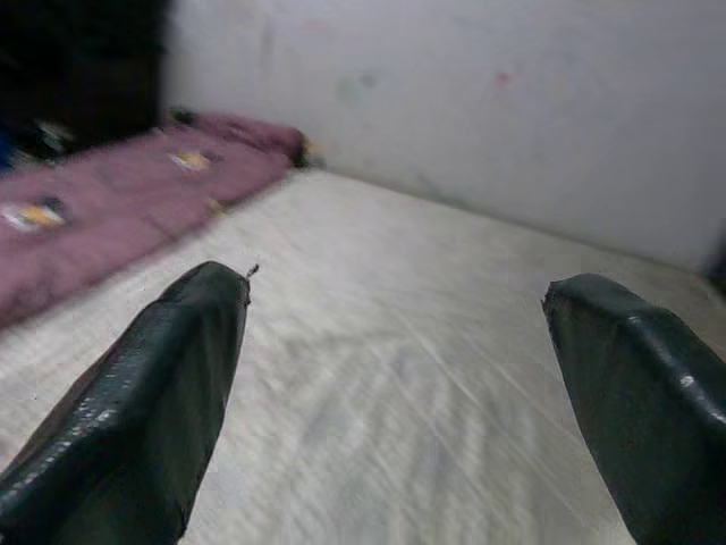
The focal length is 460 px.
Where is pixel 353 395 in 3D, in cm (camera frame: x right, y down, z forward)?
(-1.4, 18.0, 64.5)

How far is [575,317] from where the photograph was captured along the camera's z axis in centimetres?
9.0

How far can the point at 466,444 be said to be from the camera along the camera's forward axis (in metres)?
0.603

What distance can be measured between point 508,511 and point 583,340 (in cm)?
52.9

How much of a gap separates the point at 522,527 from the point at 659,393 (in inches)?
21.32

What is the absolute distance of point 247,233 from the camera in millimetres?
1010

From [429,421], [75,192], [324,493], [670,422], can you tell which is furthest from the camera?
[75,192]

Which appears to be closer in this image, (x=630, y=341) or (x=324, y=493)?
(x=630, y=341)

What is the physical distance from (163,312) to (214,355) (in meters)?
0.013

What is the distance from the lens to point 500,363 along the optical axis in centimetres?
76.4

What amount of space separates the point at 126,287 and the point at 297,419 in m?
0.400

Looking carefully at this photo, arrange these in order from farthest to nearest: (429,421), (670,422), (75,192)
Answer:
(75,192) > (429,421) > (670,422)

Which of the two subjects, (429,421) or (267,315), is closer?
(429,421)

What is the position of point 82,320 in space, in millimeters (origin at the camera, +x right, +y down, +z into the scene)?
(-422, 81, 687)

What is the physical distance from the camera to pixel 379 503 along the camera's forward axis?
1.663 feet

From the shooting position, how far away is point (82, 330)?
2.190 ft

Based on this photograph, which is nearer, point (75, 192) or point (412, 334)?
point (412, 334)

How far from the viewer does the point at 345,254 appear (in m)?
1.001

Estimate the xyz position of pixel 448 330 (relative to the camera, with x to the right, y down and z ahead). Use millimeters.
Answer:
(151, 114, 818)

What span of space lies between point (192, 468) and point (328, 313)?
0.731 m

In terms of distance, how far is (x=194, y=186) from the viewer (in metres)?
1.122

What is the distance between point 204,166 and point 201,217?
0.303 metres

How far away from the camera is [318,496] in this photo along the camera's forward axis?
0.501 metres
